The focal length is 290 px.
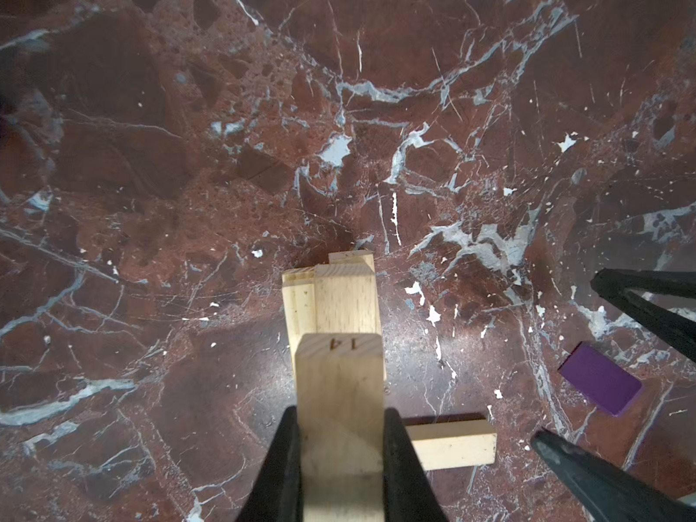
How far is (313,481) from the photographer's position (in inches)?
3.22

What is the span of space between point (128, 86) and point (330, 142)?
11.6 cm

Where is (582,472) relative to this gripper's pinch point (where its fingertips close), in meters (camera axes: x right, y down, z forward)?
(0.092, 0.027, 0.020)

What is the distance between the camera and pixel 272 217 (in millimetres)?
186

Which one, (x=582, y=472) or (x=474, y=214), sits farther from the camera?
(x=474, y=214)

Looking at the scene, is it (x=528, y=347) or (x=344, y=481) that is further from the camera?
(x=528, y=347)

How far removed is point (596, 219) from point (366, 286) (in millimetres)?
190

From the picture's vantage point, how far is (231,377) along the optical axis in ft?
0.659

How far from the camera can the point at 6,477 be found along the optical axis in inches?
7.74

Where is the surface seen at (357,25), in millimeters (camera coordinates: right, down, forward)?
(6, -130, 173)

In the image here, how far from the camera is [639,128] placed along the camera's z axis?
7.95 inches

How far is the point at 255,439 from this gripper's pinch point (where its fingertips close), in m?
0.150

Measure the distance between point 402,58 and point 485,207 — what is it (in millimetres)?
104

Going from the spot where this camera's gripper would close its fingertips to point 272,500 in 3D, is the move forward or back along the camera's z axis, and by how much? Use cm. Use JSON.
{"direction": "back", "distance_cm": 3.3}

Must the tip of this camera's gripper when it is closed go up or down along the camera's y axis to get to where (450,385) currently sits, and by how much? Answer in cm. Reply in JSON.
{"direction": "down", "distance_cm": 3.7}

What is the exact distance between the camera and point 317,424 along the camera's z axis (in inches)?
3.20

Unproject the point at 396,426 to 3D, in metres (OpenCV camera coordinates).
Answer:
(0.014, 0.044, 0.083)

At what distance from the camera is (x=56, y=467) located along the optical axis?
0.199m

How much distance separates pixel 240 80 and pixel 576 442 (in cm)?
35.5

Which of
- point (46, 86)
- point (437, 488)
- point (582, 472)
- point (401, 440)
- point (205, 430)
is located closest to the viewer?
point (401, 440)

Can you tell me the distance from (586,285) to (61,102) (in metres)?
0.357

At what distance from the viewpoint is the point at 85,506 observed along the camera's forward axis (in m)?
0.206

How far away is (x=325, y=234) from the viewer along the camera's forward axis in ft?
0.628

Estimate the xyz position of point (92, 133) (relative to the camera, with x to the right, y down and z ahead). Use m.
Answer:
(-0.146, -0.068, 0.168)

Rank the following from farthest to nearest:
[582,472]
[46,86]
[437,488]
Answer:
[437,488] → [46,86] → [582,472]

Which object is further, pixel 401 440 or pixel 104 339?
pixel 104 339

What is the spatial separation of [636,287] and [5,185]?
35.6 cm
